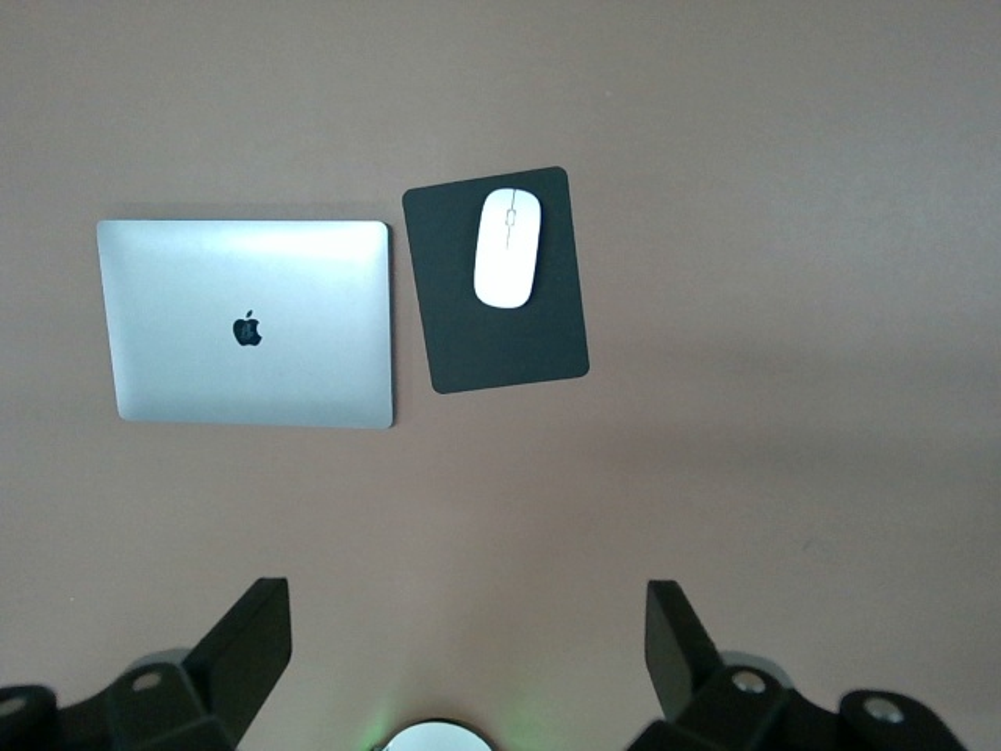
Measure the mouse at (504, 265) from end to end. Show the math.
True size: about 11.4 cm
Endpoints: (500, 308), (513, 188)
Size in pixels = sqrt((513 - 500)^2 + (308 - 188)^2) = 121 px
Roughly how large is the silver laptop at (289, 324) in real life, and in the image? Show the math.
True size: about 30.3 cm
Endpoints: (108, 324), (390, 324)
Size in pixels = 390 - 108 = 282 px
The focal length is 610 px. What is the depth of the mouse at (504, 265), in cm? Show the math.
Distance from the camera = focal length * true size / size in pixels = 610 * 11.4 / 121 = 57.5 cm
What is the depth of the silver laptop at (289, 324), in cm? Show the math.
Distance from the camera = focal length * true size / size in pixels = 610 * 30.3 / 282 = 65.5 cm
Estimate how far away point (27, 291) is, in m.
0.64
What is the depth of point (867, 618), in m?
0.66
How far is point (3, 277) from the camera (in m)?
0.64
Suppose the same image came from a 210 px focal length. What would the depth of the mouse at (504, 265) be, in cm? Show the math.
Distance from the camera = focal length * true size / size in pixels = 210 * 11.4 / 121 = 19.8 cm
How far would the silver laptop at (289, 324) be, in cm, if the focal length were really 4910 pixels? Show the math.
Distance from the camera = focal length * true size / size in pixels = 4910 * 30.3 / 282 = 527.6 cm
